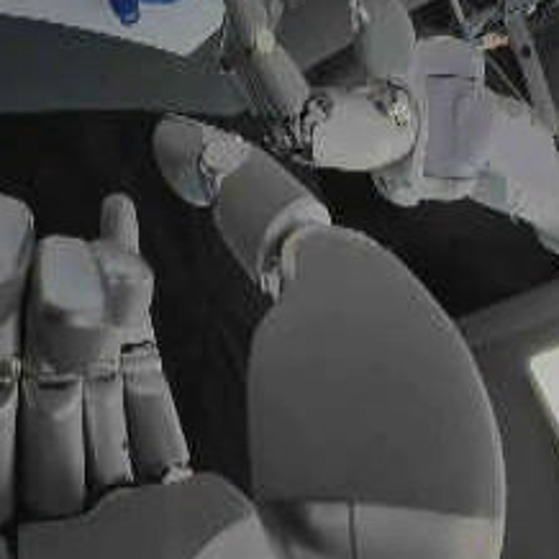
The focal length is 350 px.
Figure out the depth difference between the spot at [216, 96] and the closer spot at [32, 96]
A: 17 cm
B: 36 cm
B
What's the depth of the spot at [196, 29] in this frame?
A: 17 cm
B: 65 cm
C: 33 cm
C
which is deeper the spot at [73, 78] or the spot at [178, 47]
A: the spot at [178, 47]
B: the spot at [73, 78]
A
Less than 61 cm between the lens and the spot at [180, 67]?
A: Yes
B: No
A
Estimate how far from the lens the spot at [173, 67] is.
A: 20 cm
B: 40 cm
B
Between the spot at [216, 96] and the spot at [73, 78], how far is it?
A: 36 cm
B: 19 cm
C: 70 cm
A
